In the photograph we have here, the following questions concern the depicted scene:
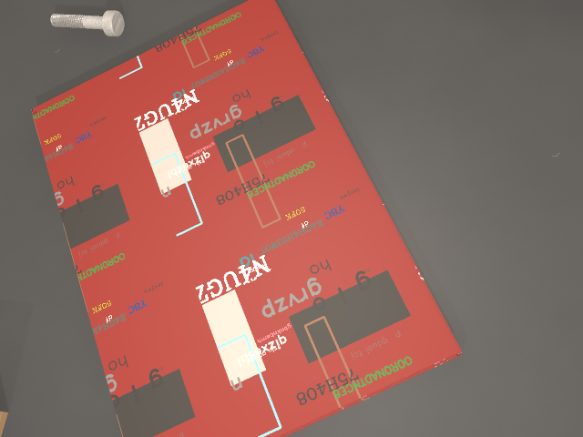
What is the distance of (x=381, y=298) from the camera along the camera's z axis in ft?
0.981

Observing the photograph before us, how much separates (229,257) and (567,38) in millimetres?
206

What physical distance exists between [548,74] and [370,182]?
0.352 ft

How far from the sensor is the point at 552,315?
0.951 ft

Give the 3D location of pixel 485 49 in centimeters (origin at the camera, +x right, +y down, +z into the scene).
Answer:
(10.2, -8.9, 34.4)

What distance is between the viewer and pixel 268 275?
1.034 ft

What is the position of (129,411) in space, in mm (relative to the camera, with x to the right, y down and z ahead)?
(-76, 91, 306)

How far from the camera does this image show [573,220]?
0.302 metres

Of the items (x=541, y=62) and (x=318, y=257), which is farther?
(x=541, y=62)

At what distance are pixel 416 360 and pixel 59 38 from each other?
29.7 cm

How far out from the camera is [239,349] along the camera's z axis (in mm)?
305

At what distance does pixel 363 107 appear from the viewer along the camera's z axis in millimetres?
348

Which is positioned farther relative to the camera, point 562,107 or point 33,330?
point 33,330

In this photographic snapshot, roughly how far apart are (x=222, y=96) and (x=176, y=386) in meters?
0.156

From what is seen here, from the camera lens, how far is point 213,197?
337mm

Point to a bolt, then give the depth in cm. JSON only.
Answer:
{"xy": [92, 22], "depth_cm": 39.8}

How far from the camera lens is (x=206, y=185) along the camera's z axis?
341mm

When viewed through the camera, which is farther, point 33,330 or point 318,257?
point 33,330
